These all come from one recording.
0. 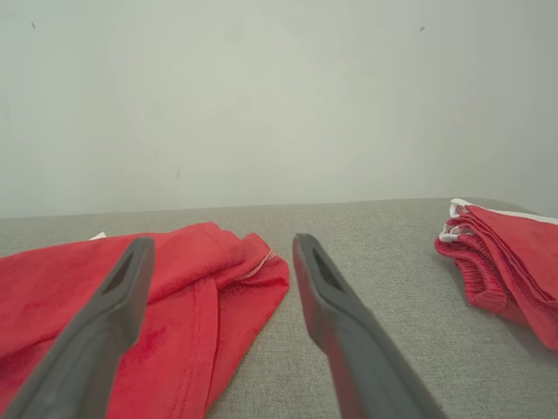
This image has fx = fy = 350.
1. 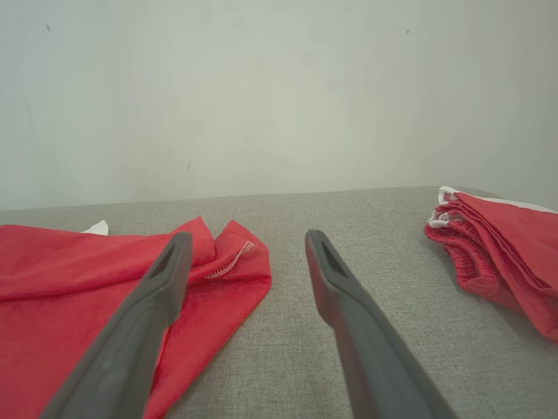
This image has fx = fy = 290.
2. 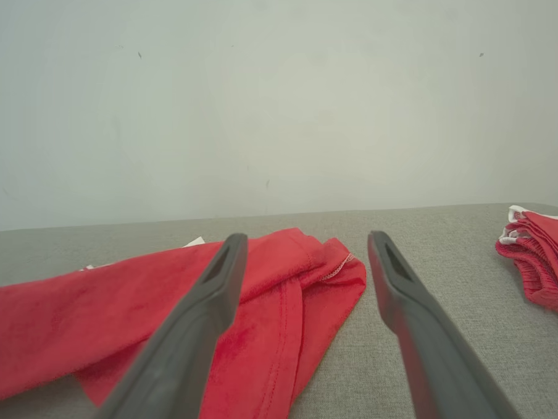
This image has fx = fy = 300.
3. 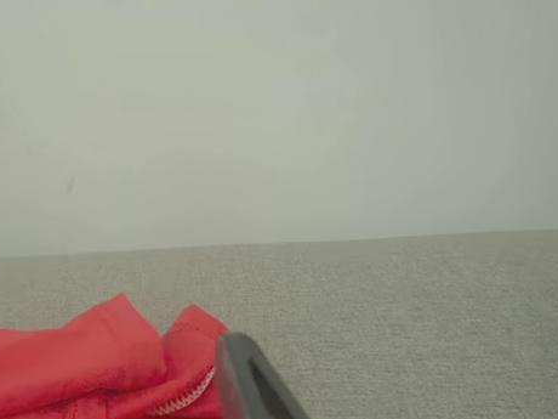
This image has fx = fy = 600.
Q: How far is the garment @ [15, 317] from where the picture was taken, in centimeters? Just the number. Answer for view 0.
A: 18.3
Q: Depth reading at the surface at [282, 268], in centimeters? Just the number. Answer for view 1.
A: 24.0
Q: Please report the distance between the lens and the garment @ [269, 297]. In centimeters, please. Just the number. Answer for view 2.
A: 23.8
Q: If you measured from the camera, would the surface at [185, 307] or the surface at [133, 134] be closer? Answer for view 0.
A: surface at [185, 307]
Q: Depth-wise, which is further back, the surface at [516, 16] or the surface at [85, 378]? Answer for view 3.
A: surface at [516, 16]
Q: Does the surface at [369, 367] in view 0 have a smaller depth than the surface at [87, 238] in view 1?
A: yes
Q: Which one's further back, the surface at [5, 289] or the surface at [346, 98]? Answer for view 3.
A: surface at [346, 98]
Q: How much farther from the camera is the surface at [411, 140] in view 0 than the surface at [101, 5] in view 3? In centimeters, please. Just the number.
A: 8.8
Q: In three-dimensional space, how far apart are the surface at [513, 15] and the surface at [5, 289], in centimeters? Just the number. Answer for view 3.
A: 45.6
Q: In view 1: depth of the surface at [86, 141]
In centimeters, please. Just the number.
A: 50.7
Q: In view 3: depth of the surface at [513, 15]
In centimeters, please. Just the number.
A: 56.7
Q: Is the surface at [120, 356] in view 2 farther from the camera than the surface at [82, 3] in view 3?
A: no
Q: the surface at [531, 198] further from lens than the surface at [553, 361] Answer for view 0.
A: yes
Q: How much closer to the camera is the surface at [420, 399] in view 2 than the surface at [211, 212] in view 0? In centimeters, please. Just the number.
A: 37.5
